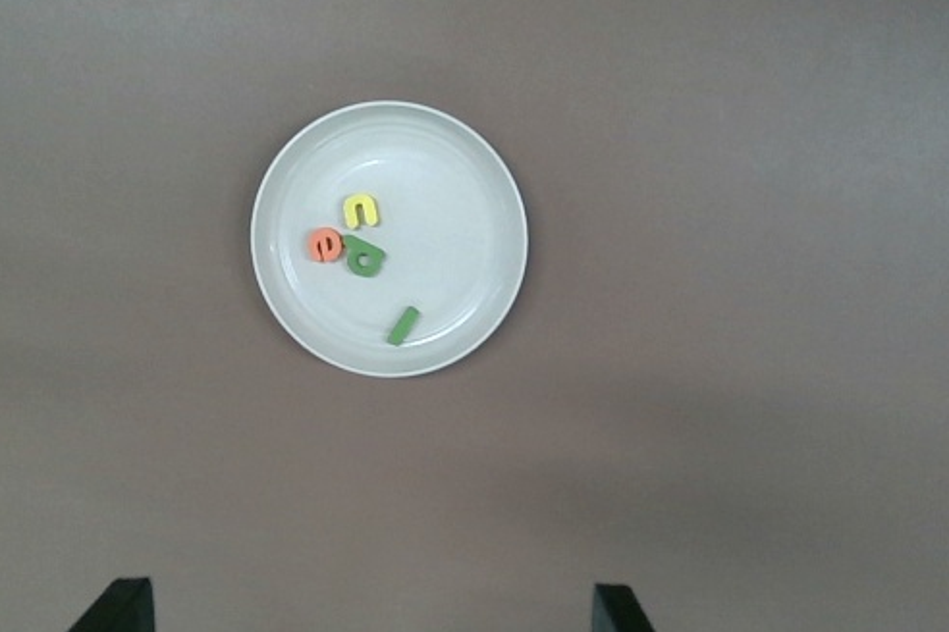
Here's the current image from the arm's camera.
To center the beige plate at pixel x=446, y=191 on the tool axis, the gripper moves 0.027 metres right and 0.115 metres up.
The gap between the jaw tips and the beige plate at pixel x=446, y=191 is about 0.415 metres.
